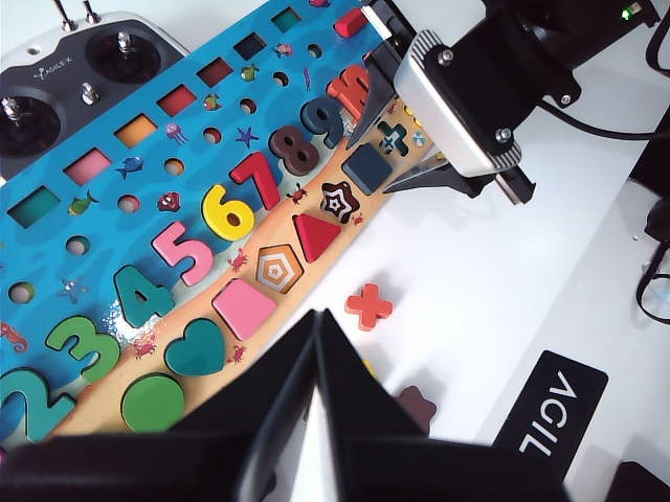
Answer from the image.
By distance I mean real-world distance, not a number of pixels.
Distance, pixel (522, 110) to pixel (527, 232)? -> 0.167 metres.
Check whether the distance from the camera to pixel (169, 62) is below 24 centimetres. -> No.
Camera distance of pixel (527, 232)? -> 0.390 metres.
